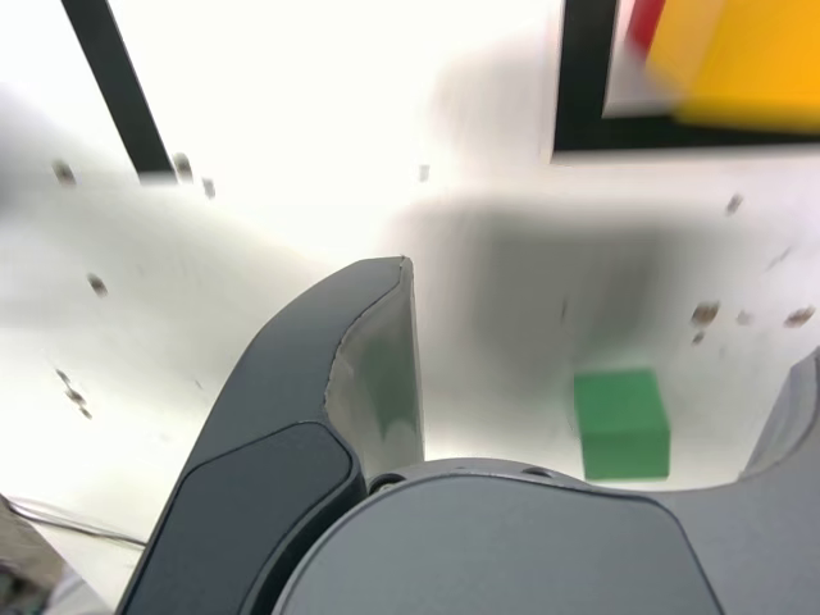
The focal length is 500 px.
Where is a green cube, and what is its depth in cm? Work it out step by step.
Position in the image: (620, 423)
Opposite edges: (618, 371), (627, 479)
Size in the image = sqrt((627 - 618)**2 + (479 - 371)**2) = 108 px
Physical size ~ 5.4 cm
Depth = focal length * physical size / size in the image = 500 * 5.4 / 108 = 25.0 cm
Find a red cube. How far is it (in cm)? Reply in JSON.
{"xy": [645, 19], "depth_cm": 16.8}
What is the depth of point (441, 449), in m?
0.320
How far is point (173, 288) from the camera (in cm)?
27.4
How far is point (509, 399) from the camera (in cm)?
28.4
